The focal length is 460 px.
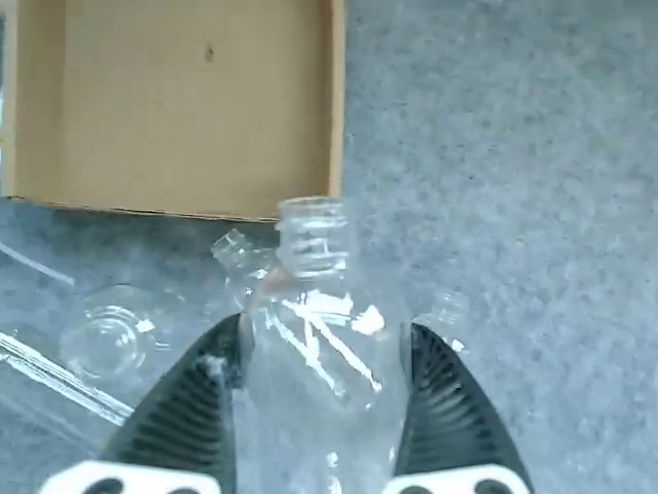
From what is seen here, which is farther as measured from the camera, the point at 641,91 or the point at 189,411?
the point at 641,91

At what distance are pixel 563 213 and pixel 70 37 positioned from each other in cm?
30.0

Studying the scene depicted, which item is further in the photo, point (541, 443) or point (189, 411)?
point (541, 443)

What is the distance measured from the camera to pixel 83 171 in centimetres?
25.1

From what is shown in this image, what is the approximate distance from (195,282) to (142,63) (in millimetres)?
124

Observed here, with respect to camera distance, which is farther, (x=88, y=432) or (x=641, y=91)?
(x=641, y=91)

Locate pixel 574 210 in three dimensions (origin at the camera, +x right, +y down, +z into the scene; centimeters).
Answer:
(14.3, -2.3, 28.5)

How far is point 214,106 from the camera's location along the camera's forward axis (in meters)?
0.260

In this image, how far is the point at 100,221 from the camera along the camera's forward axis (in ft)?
0.829

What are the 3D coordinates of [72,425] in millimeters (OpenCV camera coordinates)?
(-143, 95, 247)

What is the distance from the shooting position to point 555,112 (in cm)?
28.5

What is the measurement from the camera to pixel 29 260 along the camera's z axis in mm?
248

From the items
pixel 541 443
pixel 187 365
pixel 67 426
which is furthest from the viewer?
pixel 541 443

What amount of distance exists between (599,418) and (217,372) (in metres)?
0.268

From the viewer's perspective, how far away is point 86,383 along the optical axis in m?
0.249

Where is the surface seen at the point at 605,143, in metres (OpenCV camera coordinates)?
(0.164, -0.064, 0.289)

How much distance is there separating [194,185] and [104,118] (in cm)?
6.0

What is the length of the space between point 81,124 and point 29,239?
0.068 meters

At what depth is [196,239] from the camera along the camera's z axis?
0.258 meters

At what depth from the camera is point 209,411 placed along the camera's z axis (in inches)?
3.69

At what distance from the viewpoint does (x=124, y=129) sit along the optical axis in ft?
0.833

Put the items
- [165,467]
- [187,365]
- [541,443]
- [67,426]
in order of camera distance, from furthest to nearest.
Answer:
[541,443] → [67,426] → [187,365] → [165,467]

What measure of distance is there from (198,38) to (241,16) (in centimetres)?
2.7
